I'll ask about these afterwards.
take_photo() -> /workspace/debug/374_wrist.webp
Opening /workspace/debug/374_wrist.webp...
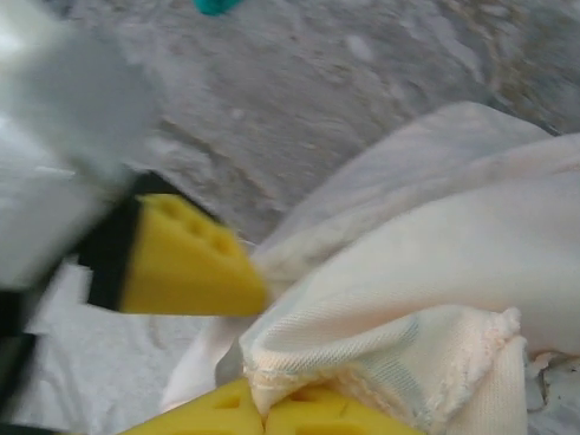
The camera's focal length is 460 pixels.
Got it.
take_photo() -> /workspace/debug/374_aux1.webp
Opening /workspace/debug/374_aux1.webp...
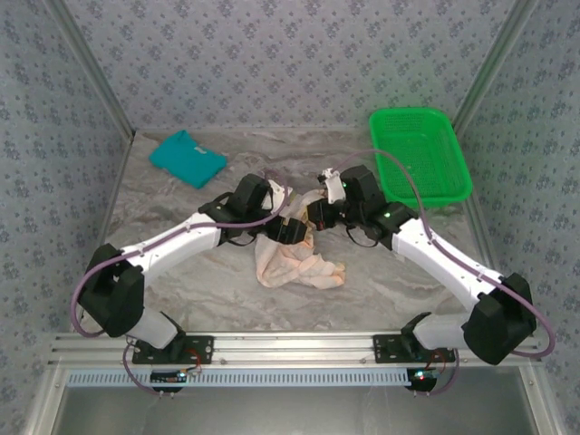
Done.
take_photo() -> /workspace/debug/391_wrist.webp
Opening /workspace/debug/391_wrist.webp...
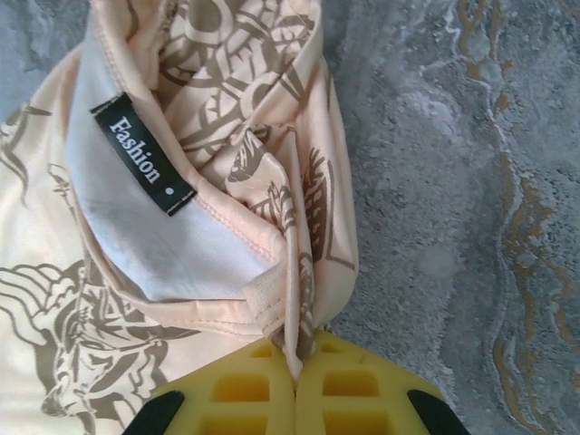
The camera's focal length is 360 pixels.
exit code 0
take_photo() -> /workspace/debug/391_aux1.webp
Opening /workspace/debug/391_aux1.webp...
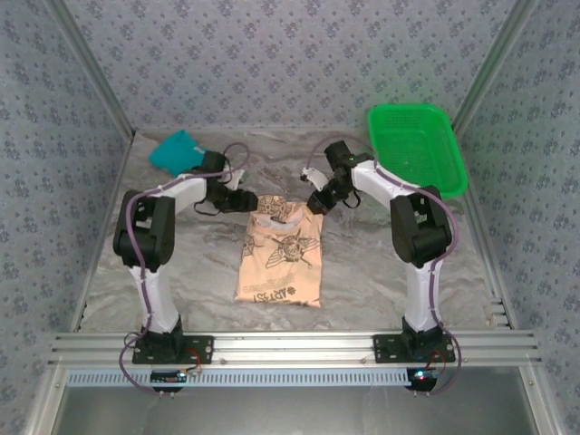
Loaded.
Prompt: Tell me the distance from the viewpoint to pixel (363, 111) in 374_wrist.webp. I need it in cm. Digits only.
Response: 34.6

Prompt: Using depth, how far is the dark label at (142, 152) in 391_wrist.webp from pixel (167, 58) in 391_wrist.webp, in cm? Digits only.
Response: 4.8

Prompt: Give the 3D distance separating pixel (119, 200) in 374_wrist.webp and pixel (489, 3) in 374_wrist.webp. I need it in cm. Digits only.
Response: 30.2

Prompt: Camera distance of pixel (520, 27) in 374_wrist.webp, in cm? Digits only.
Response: 31.7

